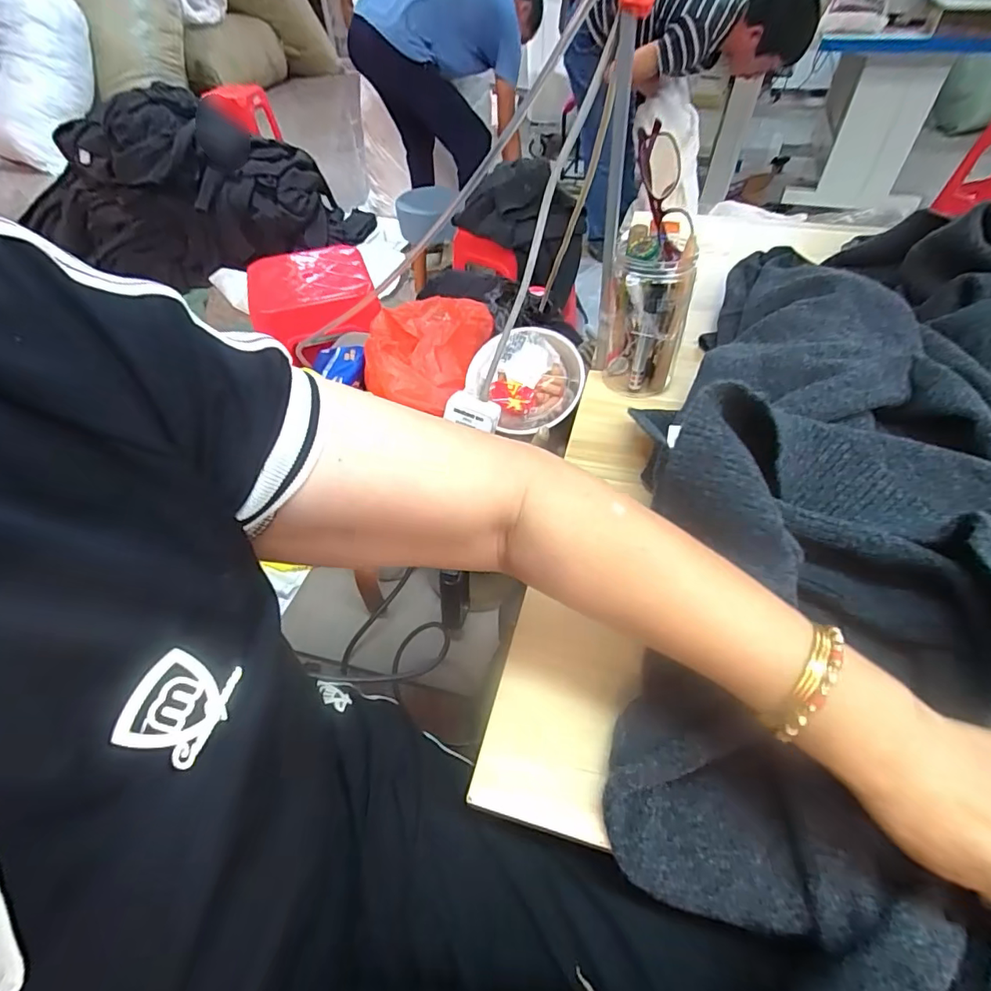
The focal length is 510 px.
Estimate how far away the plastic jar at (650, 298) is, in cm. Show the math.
Opposite edges: (665, 220), (633, 395)
Actual size ≈ 19.5 cm
Apparent size = √((665 - 633)² + (395 - 220)²) = 178 px
Distance from the camera = focal length × actual size / apparent size = 510 × 19.5 / 178 = 55.9 cm
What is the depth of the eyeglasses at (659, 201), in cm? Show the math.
Opposite edges: (654, 120), (678, 259)
Actual size ≈ 13.5 cm
Apparent size = √((678 - 654)² + (259 - 120)²) = 141 px
Distance from the camera = focal length × actual size / apparent size = 510 × 13.5 / 141 = 48.8 cm
